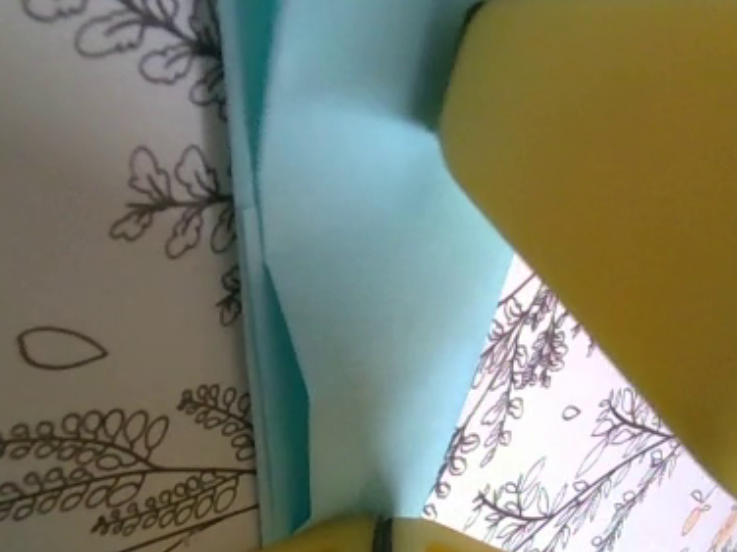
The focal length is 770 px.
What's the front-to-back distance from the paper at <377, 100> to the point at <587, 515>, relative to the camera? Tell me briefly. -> 3.1 inches more distance.
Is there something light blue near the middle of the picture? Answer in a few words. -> Yes, there is
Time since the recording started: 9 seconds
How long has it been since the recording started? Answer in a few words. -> 9 seconds
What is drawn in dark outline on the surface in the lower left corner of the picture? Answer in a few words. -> Leafy branches
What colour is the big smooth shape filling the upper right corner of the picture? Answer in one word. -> Yellow
